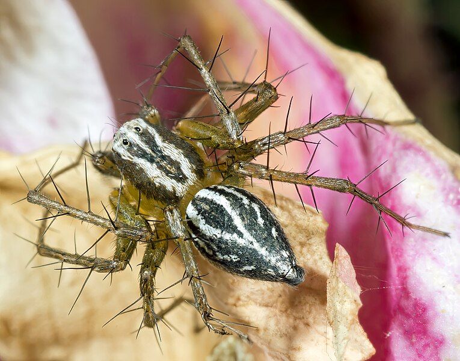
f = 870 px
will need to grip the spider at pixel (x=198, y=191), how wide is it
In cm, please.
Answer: Approx. 0.8cm
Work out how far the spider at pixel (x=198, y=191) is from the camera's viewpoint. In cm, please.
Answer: Approx. 2.5cm
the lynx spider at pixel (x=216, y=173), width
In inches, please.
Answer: Approx. 0.3in
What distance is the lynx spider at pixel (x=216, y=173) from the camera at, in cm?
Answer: Approx. 2.6cm
